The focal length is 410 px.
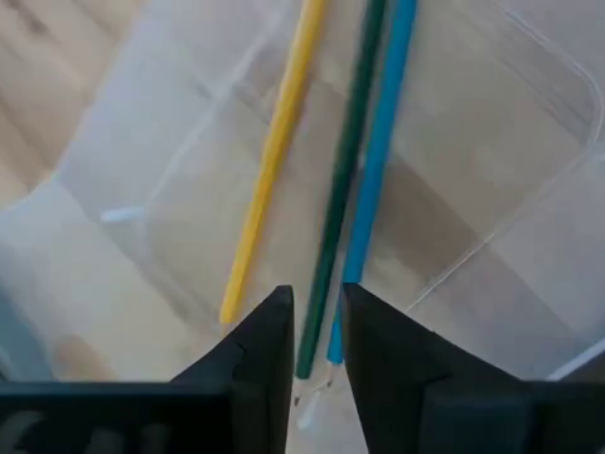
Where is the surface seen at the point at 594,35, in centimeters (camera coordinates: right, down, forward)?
(9.3, -6.1, 13.6)

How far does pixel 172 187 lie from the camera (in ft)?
0.629

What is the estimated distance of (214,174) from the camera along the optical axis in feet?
0.603

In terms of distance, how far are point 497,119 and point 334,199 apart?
6.4 centimetres

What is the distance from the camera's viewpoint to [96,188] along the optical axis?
0.205 metres

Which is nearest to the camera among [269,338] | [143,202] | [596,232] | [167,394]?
[167,394]

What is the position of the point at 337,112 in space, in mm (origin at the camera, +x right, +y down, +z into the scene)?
(13, -45, 163)

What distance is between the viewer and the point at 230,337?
0.072m

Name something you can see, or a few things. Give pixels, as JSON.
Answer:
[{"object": "transparent bin", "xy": [59, 278]}]

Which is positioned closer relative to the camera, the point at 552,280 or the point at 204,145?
the point at 552,280

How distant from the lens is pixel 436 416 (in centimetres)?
5.5

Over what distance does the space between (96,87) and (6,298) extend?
0.482ft

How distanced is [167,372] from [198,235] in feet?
0.262

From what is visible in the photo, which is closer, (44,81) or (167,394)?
(167,394)

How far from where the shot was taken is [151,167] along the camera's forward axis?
0.193 metres

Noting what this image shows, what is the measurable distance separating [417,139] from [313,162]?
1.63 inches

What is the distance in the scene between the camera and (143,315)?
0.211 metres

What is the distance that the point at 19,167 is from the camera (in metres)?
0.218
